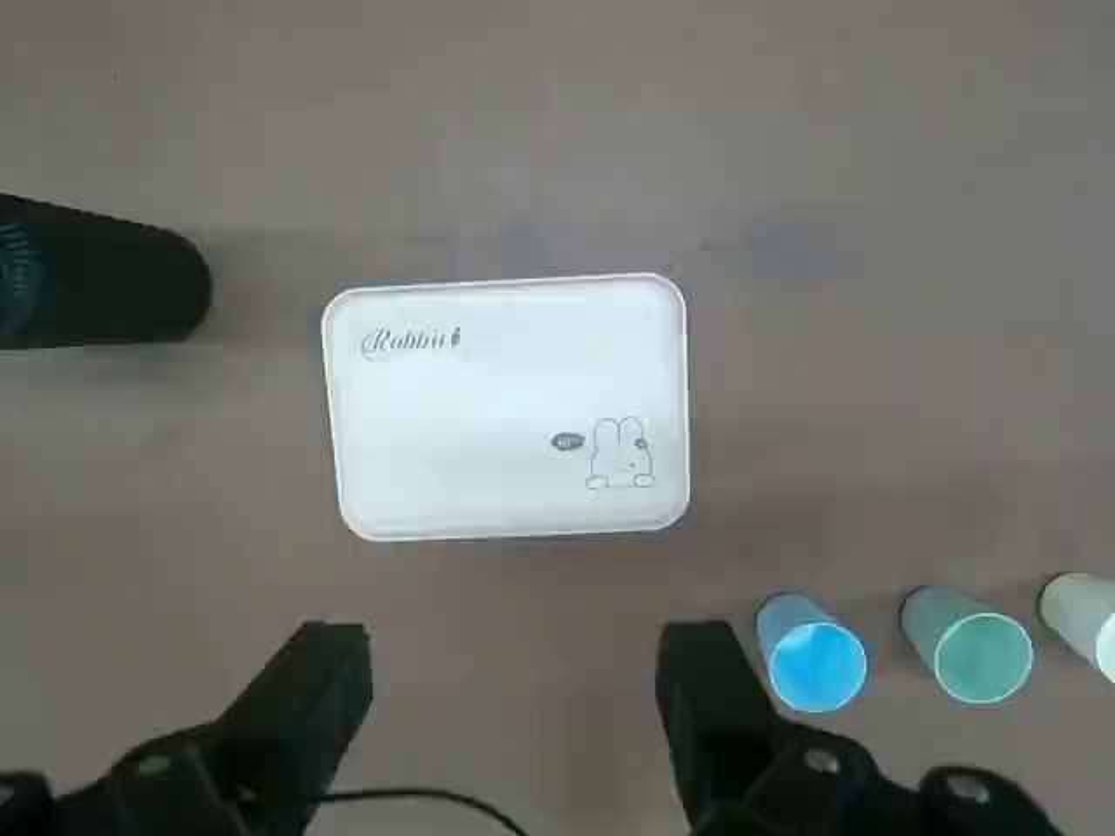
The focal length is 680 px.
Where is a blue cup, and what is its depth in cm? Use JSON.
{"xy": [814, 659], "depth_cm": 54.7}
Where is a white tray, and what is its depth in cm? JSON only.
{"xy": [507, 406], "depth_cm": 58.7}
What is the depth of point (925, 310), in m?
0.567
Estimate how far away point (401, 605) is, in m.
0.618
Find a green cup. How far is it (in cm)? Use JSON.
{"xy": [971, 647], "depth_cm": 56.0}
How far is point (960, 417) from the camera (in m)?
0.581
